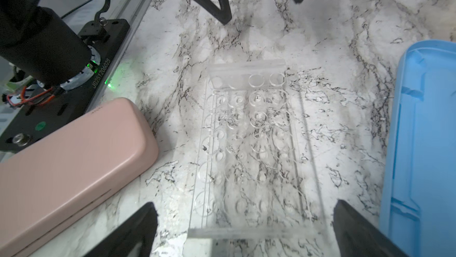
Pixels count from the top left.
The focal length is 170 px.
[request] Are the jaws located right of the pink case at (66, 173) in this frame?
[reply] Yes
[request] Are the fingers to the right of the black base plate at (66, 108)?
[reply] Yes
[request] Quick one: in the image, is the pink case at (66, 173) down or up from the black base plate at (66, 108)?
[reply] Down
